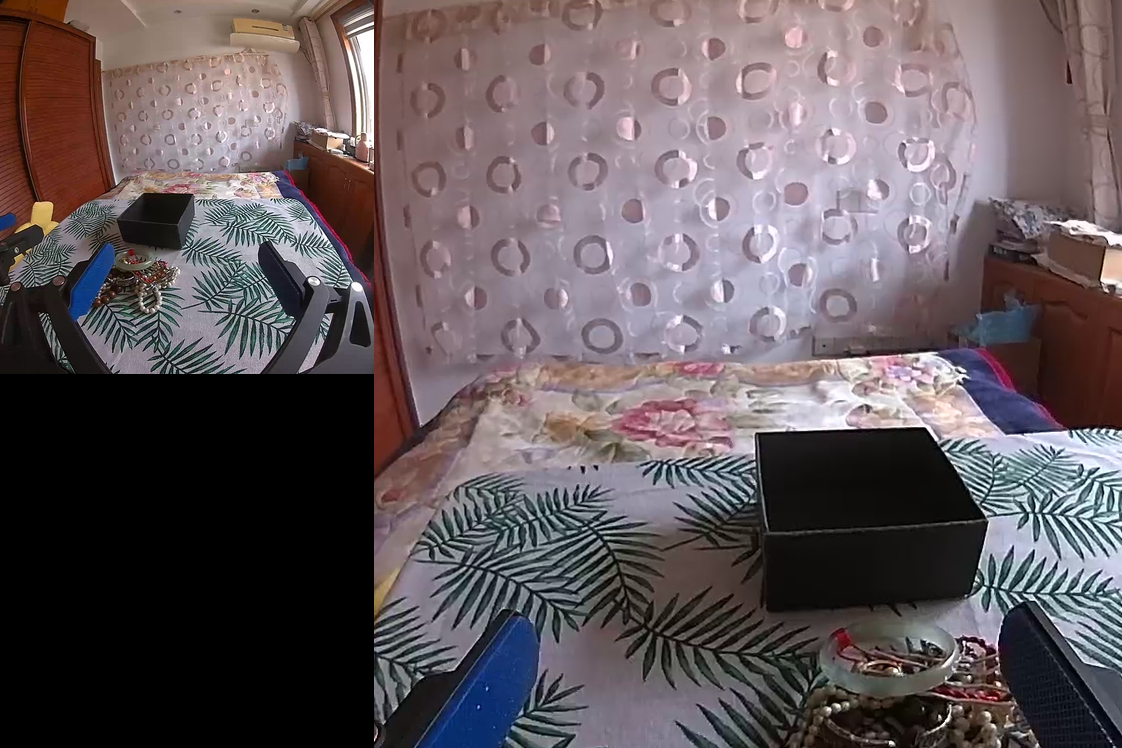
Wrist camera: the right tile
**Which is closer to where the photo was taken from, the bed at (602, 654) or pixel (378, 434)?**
the bed at (602, 654)

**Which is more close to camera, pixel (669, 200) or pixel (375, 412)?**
pixel (375, 412)

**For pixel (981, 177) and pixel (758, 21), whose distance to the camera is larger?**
pixel (981, 177)

